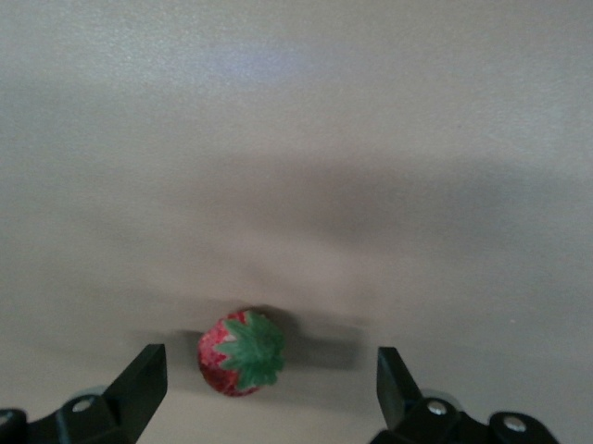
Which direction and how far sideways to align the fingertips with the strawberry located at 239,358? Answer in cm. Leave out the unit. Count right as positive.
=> -1.2
